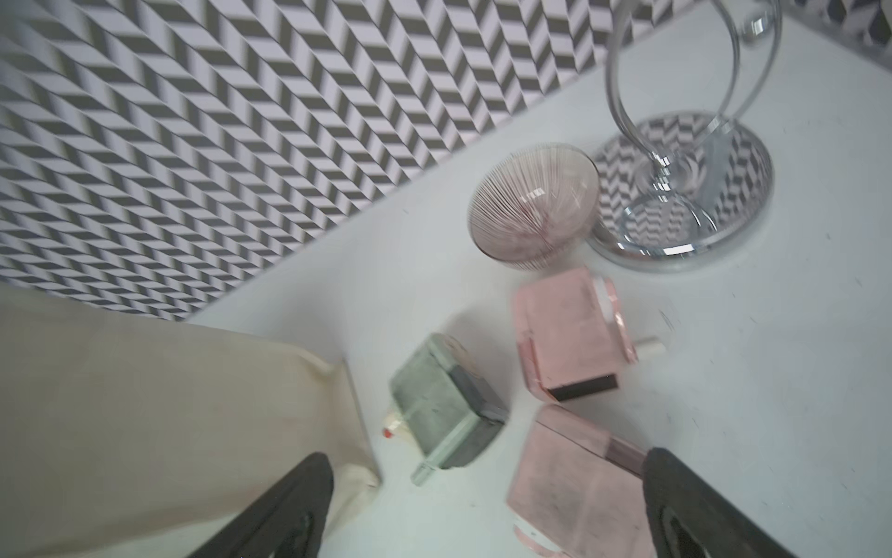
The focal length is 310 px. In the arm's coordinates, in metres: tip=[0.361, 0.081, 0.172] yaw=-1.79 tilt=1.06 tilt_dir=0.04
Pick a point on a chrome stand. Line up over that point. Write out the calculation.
Chrome stand: pixel (676, 231)
Going straight down, the gripper lands at: (533, 473)
Error right in the image ≈ 0.124 m
Error up in the image ≈ 0.156 m
Image right, in the arm's axes = (cos(yaw), sin(yaw)) = (cos(-1.79), sin(-1.79)) = (-0.217, -0.976)
Image up, in the arm's axes = (-sin(yaw), cos(yaw)) = (0.976, -0.217)
Move = error right · image right + error up · image up = 0.124 · (-0.217, -0.976) + 0.156 · (0.976, -0.217) = (0.125, -0.155) m
Goal = tip + move = (0.361, 0.081) + (0.125, -0.155) = (0.486, -0.074) m
Length of the move = √(0.125² + (-0.155)²) = 0.199 m
Already lined up (within 0.02 m)? 0.199 ≥ 0.02, so no
